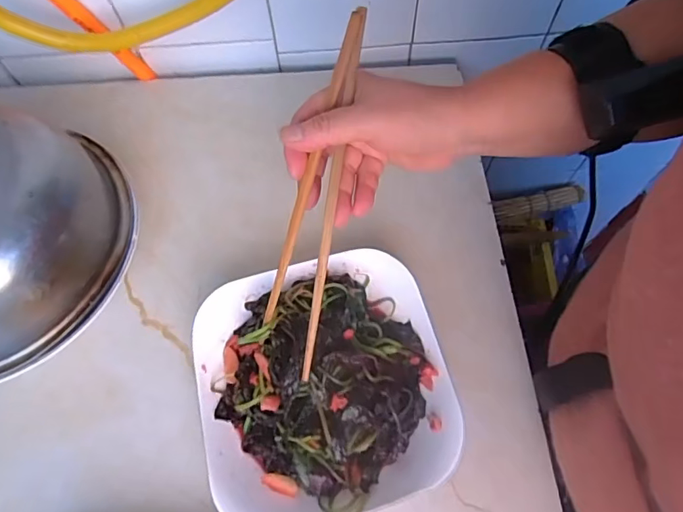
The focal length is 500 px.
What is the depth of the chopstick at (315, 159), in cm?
34.3
